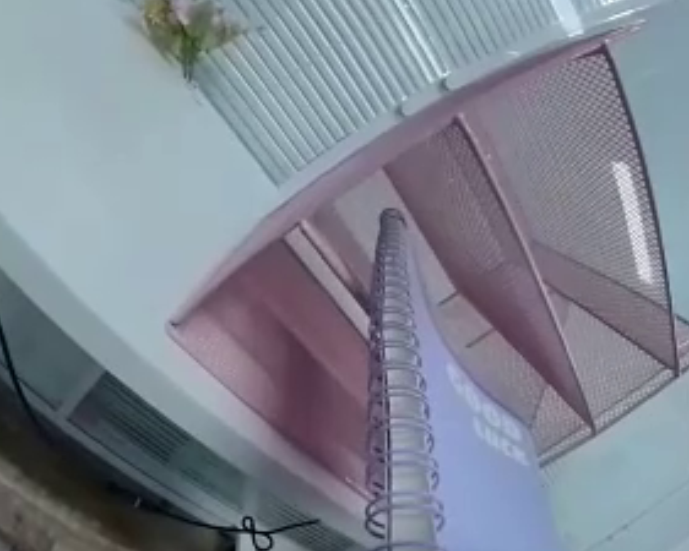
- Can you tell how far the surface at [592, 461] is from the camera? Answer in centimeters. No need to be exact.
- Somewhere near 106 cm.
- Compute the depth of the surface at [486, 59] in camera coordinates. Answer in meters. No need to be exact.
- Roughly 0.66 m.
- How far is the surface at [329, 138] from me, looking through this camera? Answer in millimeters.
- Roughly 700 mm from the viewpoint.
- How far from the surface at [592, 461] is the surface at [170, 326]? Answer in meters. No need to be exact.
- Around 1.48 m.
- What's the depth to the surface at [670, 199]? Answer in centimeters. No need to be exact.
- I'd say 77 cm.
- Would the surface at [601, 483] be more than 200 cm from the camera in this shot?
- No
